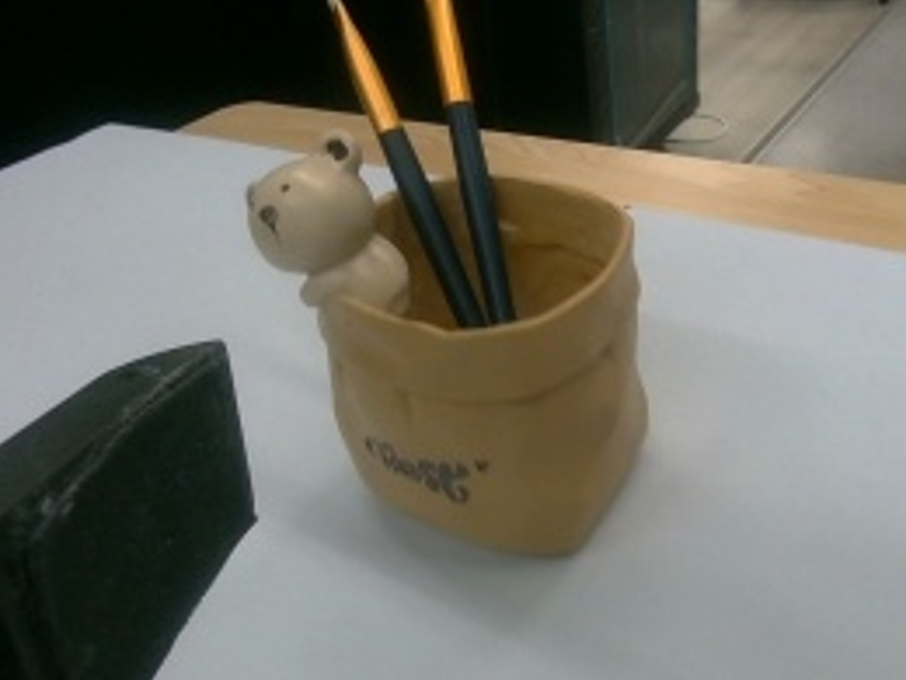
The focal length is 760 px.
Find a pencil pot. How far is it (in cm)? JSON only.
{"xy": [493, 413], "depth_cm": 16.7}
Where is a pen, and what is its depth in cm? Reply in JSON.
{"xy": [416, 193], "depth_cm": 19.5}
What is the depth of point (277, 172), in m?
0.161
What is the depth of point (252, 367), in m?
0.284
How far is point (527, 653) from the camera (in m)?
0.182
